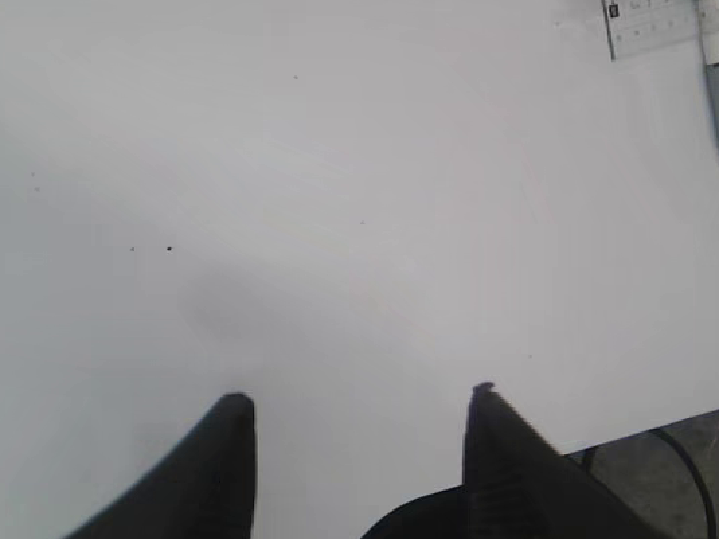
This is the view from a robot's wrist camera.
Looking through the camera, the point at (x=676, y=63) is about 0.307 meters away.
From the viewpoint of this photo, the point at (x=426, y=377) is 0.295 meters away.
From the lens, the point at (x=409, y=90) is about 0.271 meters away.
The picture puts the point at (x=555, y=433) at a depth of 0.321 meters.
The 3D distance between the point at (x=462, y=245) and the point at (x=551, y=299) comes to 0.053 meters.
